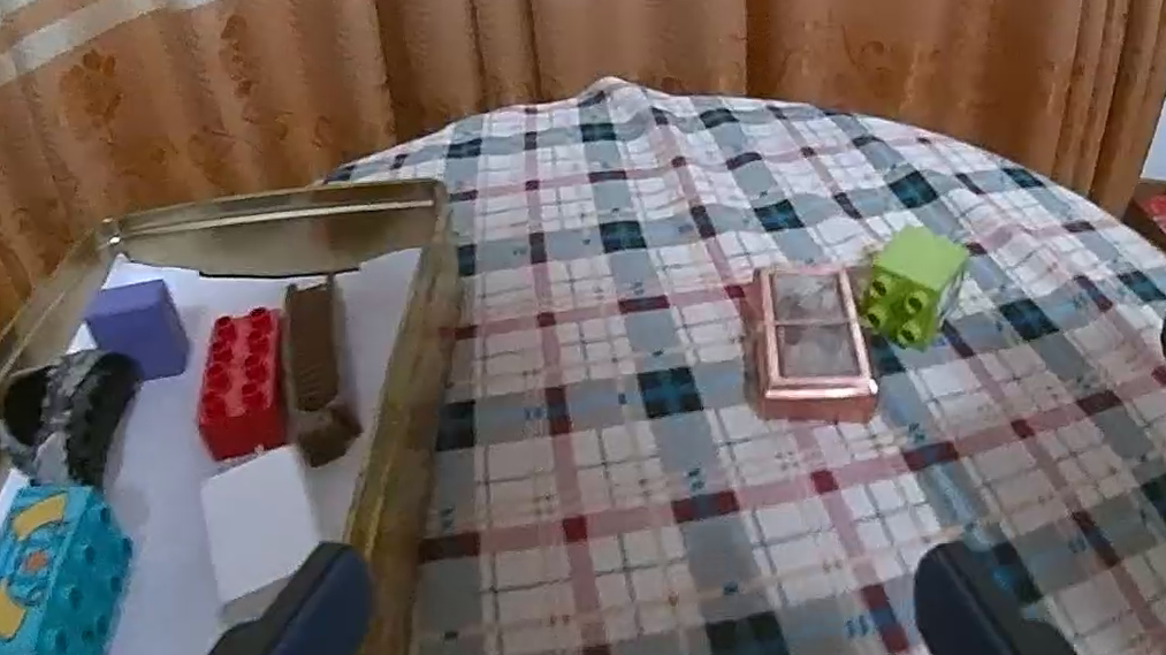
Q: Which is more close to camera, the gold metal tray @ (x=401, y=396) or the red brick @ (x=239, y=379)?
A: The nearer one is the gold metal tray.
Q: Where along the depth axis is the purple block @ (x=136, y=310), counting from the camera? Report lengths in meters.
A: I'd estimate 0.233 m.
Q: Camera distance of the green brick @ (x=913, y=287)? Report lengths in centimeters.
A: It's about 25.7 cm away.
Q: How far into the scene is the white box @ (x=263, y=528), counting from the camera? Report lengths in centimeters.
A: I'd estimate 17.7 cm.
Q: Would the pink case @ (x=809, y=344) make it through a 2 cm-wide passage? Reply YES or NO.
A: NO
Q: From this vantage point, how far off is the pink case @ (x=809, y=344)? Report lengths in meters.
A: About 0.252 m from the camera.
